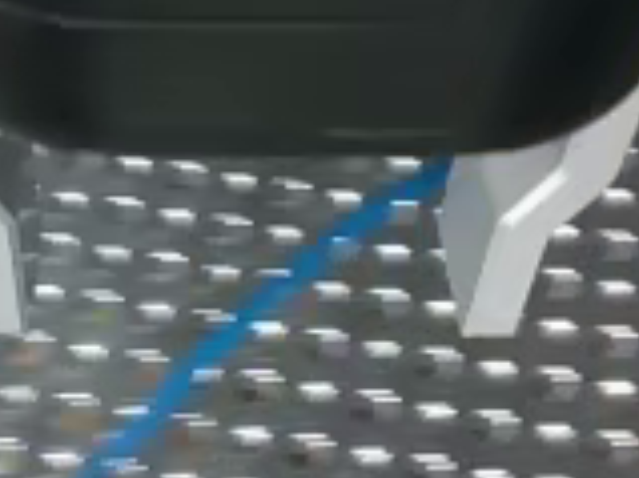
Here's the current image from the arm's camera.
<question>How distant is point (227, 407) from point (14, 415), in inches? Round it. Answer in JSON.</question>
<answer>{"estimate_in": 2}</answer>
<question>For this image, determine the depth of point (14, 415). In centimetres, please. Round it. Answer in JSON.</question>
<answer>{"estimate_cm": 28}</answer>
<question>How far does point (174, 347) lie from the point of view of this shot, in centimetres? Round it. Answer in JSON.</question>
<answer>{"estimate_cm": 30}</answer>
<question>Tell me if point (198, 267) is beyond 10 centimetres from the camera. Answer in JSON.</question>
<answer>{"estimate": true}</answer>
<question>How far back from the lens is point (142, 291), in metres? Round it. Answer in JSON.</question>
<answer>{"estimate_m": 0.30}</answer>
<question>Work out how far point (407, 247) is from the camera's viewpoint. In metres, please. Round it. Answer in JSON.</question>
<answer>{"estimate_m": 0.32}</answer>
